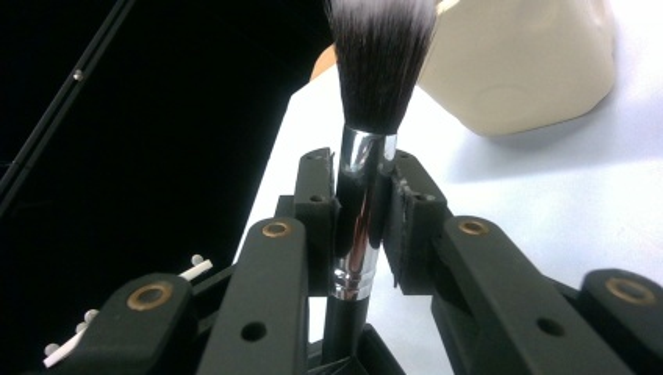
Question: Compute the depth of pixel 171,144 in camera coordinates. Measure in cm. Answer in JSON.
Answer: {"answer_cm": 106.6}

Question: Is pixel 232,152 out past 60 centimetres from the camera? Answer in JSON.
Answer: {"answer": true}

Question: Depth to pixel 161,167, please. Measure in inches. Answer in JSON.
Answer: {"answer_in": 41.2}

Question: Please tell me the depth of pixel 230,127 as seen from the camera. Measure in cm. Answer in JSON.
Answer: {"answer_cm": 117.4}

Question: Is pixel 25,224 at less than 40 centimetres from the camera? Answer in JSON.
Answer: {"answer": false}

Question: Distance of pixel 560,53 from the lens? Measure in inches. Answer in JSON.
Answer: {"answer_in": 6.0}

